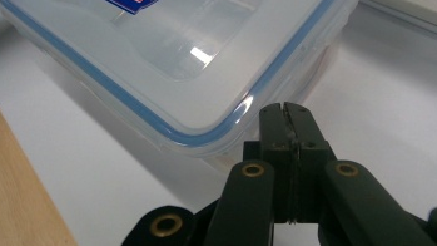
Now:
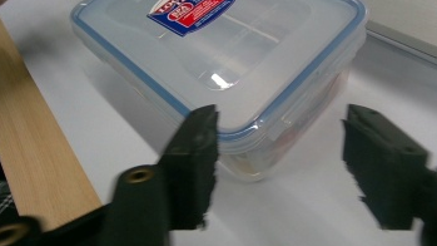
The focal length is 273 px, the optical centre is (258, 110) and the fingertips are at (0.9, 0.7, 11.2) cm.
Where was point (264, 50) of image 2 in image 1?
[237, 22]
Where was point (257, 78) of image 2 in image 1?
[231, 59]
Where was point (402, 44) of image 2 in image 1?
[405, 14]
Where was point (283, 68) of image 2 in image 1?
[261, 43]
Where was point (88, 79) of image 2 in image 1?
[45, 74]
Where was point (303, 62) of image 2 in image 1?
[286, 35]
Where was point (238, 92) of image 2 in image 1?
[207, 80]
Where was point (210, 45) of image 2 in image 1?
[170, 22]
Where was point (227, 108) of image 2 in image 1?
[196, 102]
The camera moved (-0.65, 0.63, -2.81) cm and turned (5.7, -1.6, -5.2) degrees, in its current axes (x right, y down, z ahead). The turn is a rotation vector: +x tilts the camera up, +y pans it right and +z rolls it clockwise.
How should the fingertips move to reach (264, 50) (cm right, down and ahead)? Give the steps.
Same point in image 1: (237, 22)
Lens distortion: small
Corrected for the turn = (237, 22) rotated by (-5.7, 1.6, 5.2) degrees = (252, 50)
Shift in x = 252 - 264 = -12 px
Pixels from centre = 252 - 258 = -6 px
Depth = (focal length × move right - pixels from centre × move ahead) / shift = (273 × (-0.65) - (-6) × (-2.81)) / (-12) = (-177.45 - 16.86) / (-12) = -194.31 / (-12) = 16.2 cm
Right of the camera = (x - centre x) × depth / focal length = (264 - 258) × 16.2 / 273 = 0.4 cm
Down from the camera = (y - centre y) × depth / focal length = (50 - 110) × 16.2 / 273 = -3.6 cm
From the fingertips = (right, down, depth) - fingertips = (0.4, -3.6, 16.2) - (0.9, 0.7, 11.2) = (-0.5, -4.3, 5.0) cm
Between the fingers? no
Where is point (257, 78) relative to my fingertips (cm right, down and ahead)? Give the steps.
Same point in image 1: (231, 59)
Lens distortion: small
Corrected for the turn = (231, 59) rotated by (-5.7, 1.6, 5.2) degrees = (242, 85)
Shift in x = 242 - 257 = -15 px
Pixels from centre = 242 - 258 = -16 px
Depth = (focal length × move right - pixels from centre × move ahead) / shift = (273 × (-0.65) - (-16) × (-2.81)) / (-15) = (-177.45 - 44.96) / (-15) = -222.41 / (-15) = 14.8 cm
Right of the camera = (x - centre x) × depth / focal length = (257 - 258) × 14.8 / 273 = -0.1 cm
Down from the camera = (y - centre y) × depth / focal length = (78 - 110) × 14.8 / 273 = -1.7 cm
From the fingertips = (right, down, depth) - fingertips = (-0.1, -1.7, 14.8) - (0.9, 0.7, 11.2) = (-1.0, -2.4, 3.6) cm
Between the fingers? no
